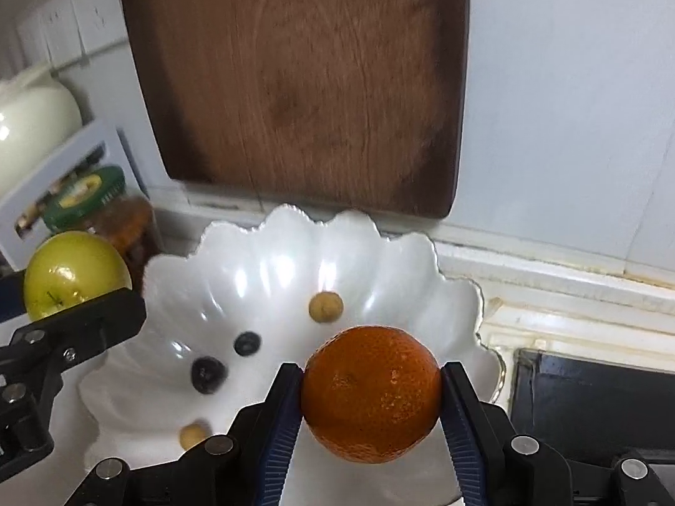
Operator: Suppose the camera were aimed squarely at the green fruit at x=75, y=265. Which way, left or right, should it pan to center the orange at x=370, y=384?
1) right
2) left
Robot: 1
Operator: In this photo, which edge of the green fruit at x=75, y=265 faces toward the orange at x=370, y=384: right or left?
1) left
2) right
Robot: 2
